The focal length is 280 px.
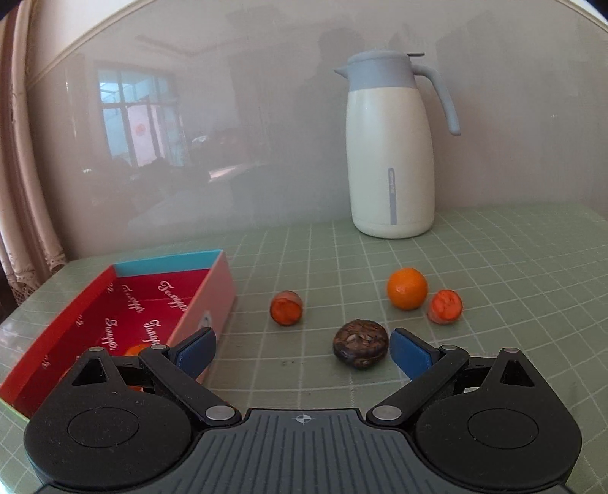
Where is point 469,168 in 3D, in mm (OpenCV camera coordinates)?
(306, -176, 442)

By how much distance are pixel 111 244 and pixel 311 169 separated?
1.606 feet

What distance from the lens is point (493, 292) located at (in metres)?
0.245

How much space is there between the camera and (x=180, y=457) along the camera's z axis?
44 mm

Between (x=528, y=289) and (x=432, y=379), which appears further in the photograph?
(x=528, y=289)

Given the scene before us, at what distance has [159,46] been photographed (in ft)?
1.224

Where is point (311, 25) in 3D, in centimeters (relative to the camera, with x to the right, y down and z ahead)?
(1.3, -40.2, 35.7)

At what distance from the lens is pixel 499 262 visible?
29.1cm

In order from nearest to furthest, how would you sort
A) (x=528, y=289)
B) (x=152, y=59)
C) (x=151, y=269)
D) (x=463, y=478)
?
1. (x=463, y=478)
2. (x=528, y=289)
3. (x=151, y=269)
4. (x=152, y=59)

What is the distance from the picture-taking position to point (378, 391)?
18.0cm

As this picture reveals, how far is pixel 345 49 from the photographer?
374 millimetres

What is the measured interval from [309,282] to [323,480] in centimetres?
28.1

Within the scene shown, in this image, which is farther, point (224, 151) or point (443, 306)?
point (224, 151)

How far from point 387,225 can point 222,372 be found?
27.9cm

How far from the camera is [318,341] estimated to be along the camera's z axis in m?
0.236

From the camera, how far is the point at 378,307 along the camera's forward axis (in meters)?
0.264

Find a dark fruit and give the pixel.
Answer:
[360, 344]

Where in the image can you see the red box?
(56, 338)

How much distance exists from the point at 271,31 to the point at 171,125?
0.252 m
